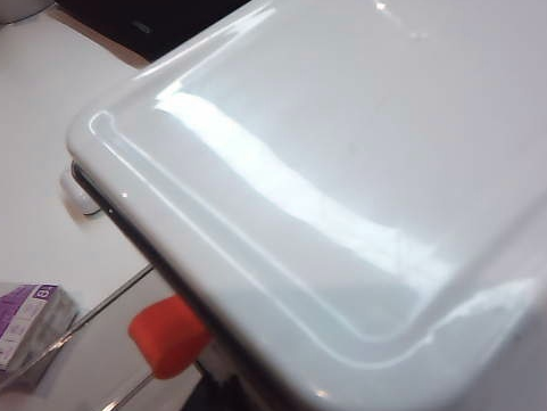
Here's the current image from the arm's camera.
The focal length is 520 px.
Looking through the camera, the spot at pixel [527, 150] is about 9 cm away.
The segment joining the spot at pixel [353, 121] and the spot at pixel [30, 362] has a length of 25 cm.
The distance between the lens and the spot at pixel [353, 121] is 11 cm.
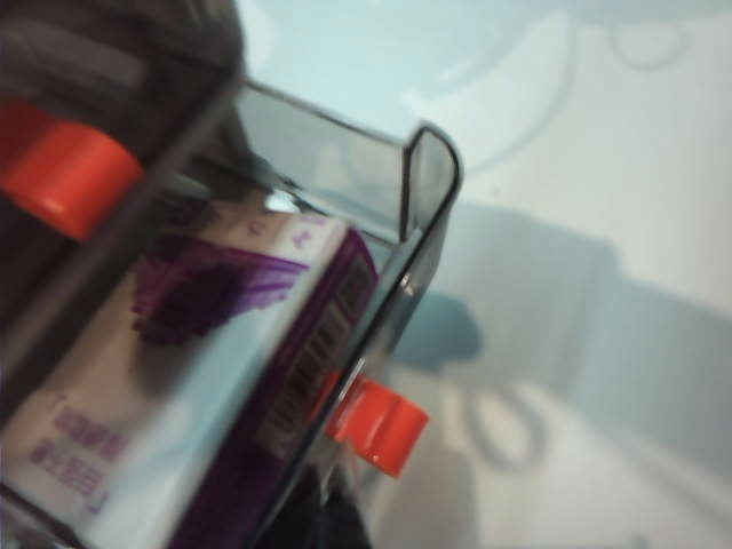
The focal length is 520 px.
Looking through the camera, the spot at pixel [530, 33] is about 29 cm away.
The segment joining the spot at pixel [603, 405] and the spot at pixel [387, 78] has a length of 19 cm.
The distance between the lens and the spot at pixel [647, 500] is 18 cm.
